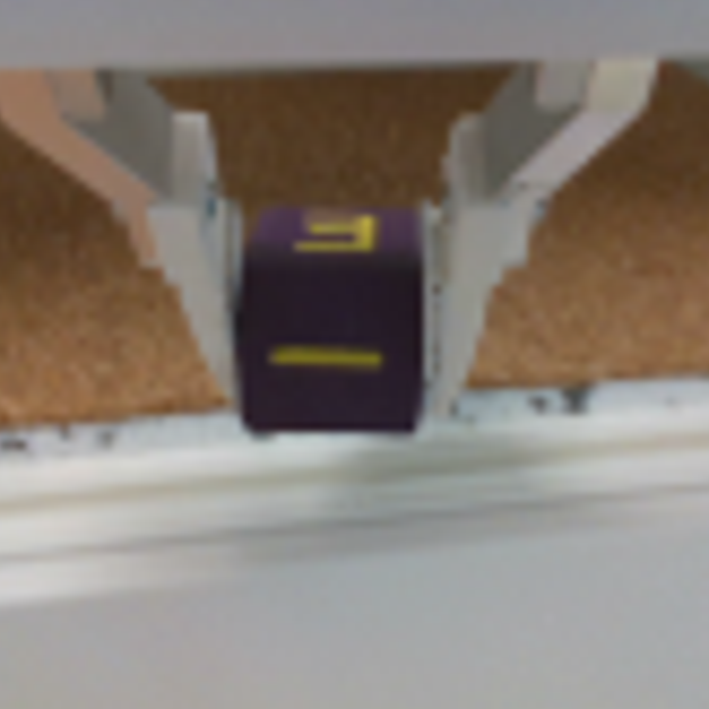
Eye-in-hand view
Does the gap between the lens and point (x=661, y=82) exceed 8 in?
A: Yes
B: No
A
Find the depth of point (x=142, y=652).
A: 3.4 in
B: 7.1 in
C: 4.9 in
B
Next, the distance between point (x=661, y=82) and point (x=687, y=376).
A: 3.1 in
B: 11.3 in
C: 21.8 in
D: 5.9 in
B
